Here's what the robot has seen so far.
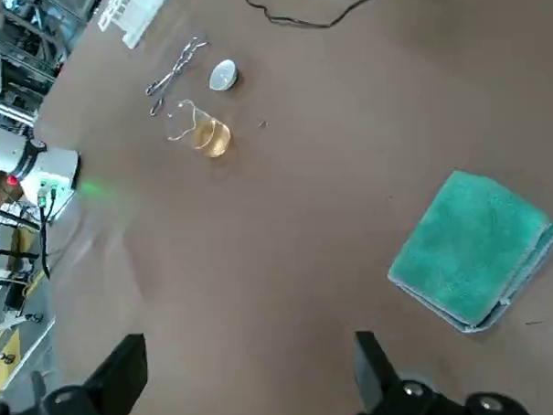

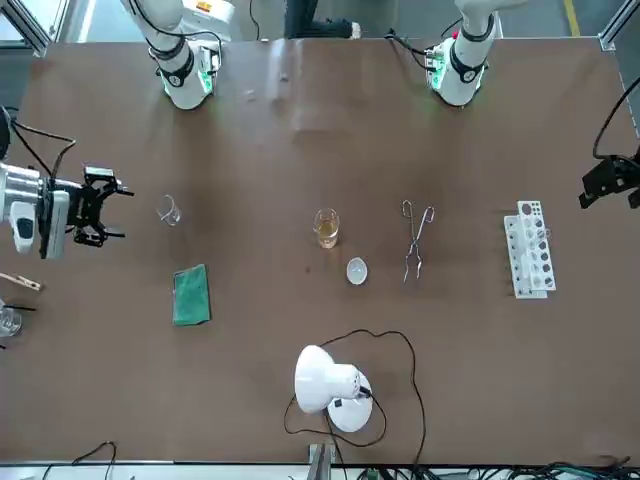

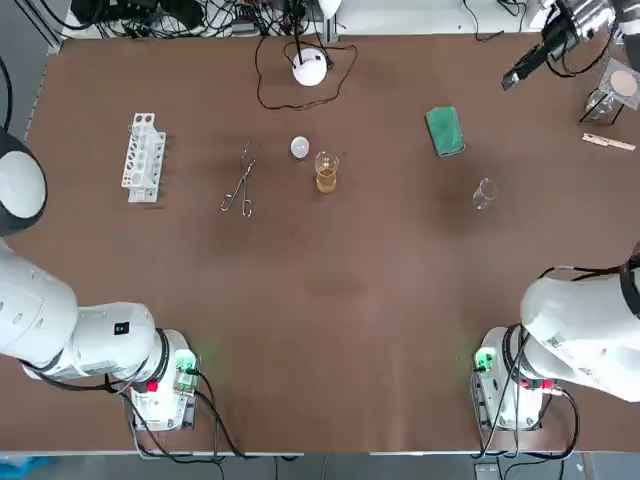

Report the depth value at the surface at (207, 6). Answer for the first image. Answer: ~88.0 cm
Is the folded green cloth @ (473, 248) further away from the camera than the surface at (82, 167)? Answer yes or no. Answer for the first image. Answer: No
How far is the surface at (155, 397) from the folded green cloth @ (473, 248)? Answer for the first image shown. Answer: ~56.2 cm
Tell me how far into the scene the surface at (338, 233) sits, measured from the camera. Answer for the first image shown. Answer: ~48.8 cm
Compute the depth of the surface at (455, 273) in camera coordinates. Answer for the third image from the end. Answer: ~37.5 cm
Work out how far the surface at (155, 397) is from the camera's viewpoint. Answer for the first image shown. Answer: ~61.1 cm
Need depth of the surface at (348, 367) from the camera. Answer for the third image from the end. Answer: ~42.8 cm
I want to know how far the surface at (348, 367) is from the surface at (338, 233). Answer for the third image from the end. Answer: ~17.0 cm
